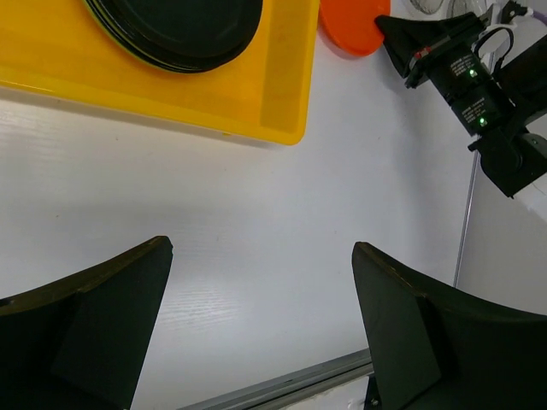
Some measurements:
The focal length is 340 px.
Operator: What distance separates the surface at (256, 94) from the camera?
Robot: 14.1 inches.
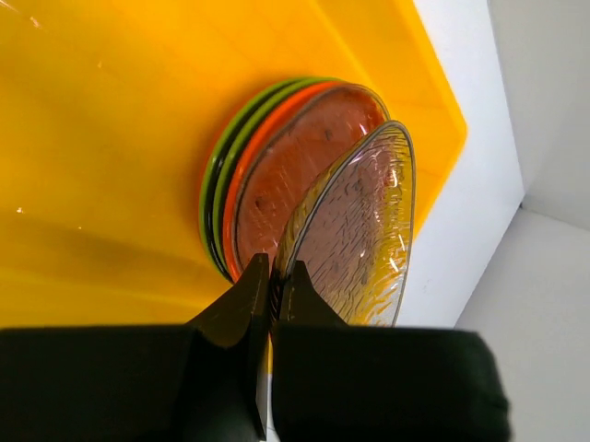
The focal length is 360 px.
Operator: What distance separates the surface at (488, 33) from the camera?
Robot: 15.9 inches.
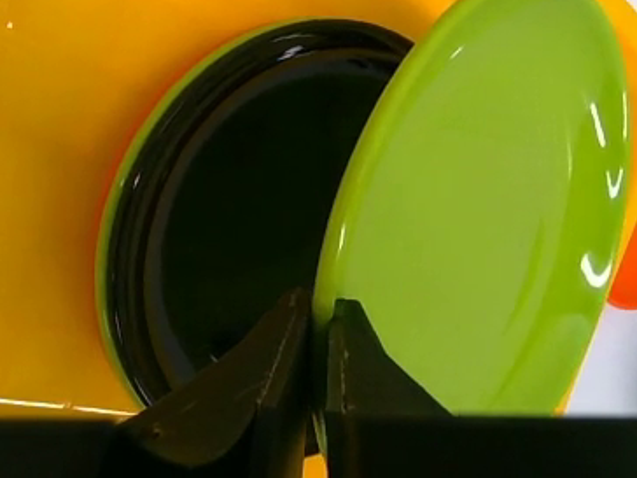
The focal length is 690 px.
Operator: What distance separates the surface at (123, 354) from the camera?
Robot: 7.6 inches.
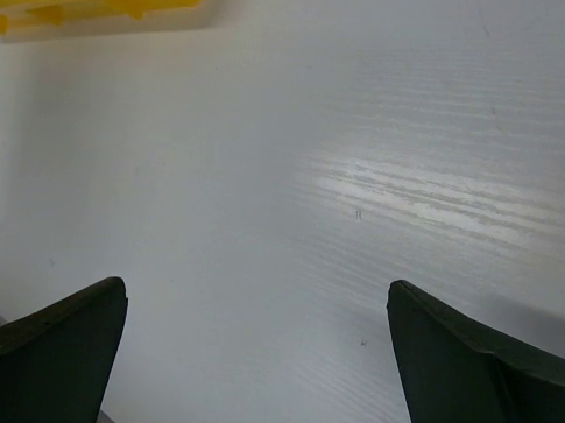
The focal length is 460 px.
Operator: What distance separates the surface at (416, 12) from the camera?
Robot: 8.5 inches.
